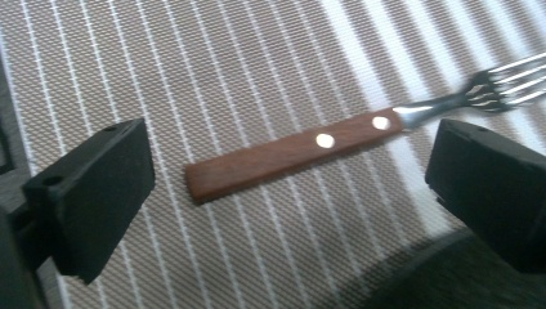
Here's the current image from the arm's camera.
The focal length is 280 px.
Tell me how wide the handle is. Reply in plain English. I'd put it at 14 millimeters.
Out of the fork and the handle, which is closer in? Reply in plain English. The nearer one is the handle.
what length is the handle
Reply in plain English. 98 millimeters.
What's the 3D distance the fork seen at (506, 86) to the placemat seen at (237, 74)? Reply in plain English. The distance is about 140 millimeters.
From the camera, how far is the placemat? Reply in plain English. Looks like 132 millimeters.
